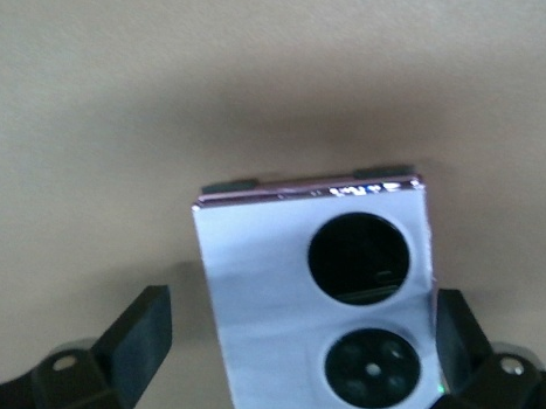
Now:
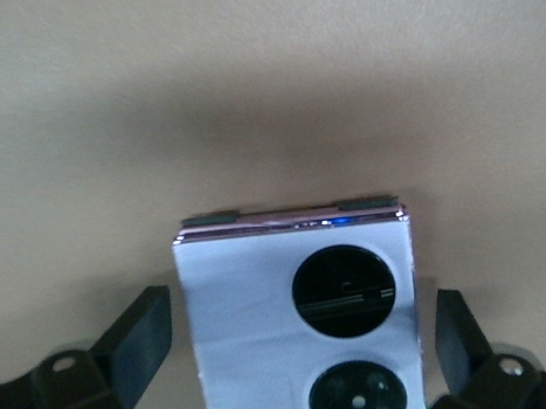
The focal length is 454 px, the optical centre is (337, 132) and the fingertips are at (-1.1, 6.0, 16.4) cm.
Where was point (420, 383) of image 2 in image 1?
[435, 354]
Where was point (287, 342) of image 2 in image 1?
[302, 309]
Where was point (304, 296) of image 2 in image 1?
[319, 264]
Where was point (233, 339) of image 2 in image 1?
[251, 304]
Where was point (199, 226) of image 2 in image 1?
[218, 192]
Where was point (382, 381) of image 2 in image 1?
[397, 350]
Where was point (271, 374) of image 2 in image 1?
[287, 339]
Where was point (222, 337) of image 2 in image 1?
[240, 301]
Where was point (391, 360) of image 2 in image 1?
[405, 329]
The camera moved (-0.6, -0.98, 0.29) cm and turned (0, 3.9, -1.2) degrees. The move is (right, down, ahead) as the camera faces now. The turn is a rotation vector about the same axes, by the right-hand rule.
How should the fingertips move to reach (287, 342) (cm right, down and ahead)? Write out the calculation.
In image 1: (302, 309)
Lens distortion: small
With the camera's turn undone = (302, 309) rotated by (0, -3.9, 1.2) degrees = (267, 309)
Disparity in y = 309 - 342 = -33 px
Pixels from centre = 309 - 132 = 177 px
Depth = (focal length * move down - pixels from centre * move ahead) / disparity = (454 * (-0.98) - 177 * 0.29) / (-33) = (-444.92 - 51.33) / (-33) = -496.25 / (-33) = 15.0 cm
Right of the camera = (x - centre x) * depth / focal length = (287 - 337) * 15.0 / 454 = -1.7 cm
Down from the camera = (y - centre y) * depth / focal length = (342 - 132) * 15.0 / 454 = 6.9 cm
From the fingertips = (right, down, depth) - fingertips = (-1.7, 6.9, 15.0) - (-1.1, 6.0, 16.4) = (-0.6, 0.9, -1.4) cm
Is that point where the fingertips would close? yes
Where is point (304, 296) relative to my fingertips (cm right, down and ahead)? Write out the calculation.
In image 1: (319, 264)
Lens distortion: small
With the camera's turn undone = (319, 264) rotated by (0, -3.9, 1.2) degrees = (285, 264)
Disparity in y = 264 - 296 = -32 px
Pixels from centre = 264 - 132 = 132 px
Depth = (focal length * move down - pixels from centre * move ahead) / disparity = (454 * (-0.98) - 132 * 0.29) / (-32) = (-444.92 - 38.28) / (-32) = -483.2 / (-32) = 15.1 cm
Right of the camera = (x - centre x) * depth / focal length = (304 - 337) * 15.1 / 454 = -1.1 cm
Down from the camera = (y - centre y) * depth / focal length = (296 - 132) * 15.1 / 454 = 5.5 cm
From the fingertips = (right, down, depth) - fingertips = (-1.1, 5.5, 15.1) - (-1.1, 6.0, 16.4) = (0.0, -0.5, -1.3) cm
Is that point where the fingertips would close? yes
